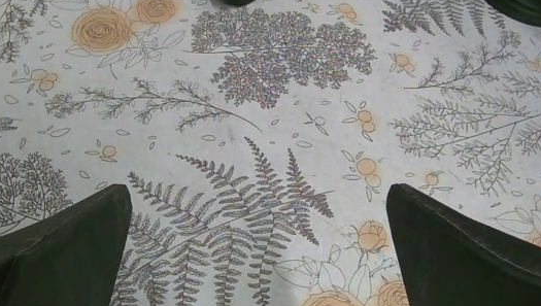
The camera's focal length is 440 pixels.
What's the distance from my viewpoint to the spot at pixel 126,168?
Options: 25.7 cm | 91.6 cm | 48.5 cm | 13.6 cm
25.7 cm
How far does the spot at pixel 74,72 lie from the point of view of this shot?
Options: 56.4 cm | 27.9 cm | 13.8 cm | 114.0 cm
27.9 cm
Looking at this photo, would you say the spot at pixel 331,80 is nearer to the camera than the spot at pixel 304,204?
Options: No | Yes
No
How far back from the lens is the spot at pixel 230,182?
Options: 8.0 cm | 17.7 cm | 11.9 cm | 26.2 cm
26.2 cm
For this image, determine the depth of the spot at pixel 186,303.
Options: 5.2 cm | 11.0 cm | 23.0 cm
23.0 cm
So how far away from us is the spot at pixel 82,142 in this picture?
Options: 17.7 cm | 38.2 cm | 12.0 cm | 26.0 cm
26.0 cm
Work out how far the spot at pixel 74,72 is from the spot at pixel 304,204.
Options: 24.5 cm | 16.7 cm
16.7 cm
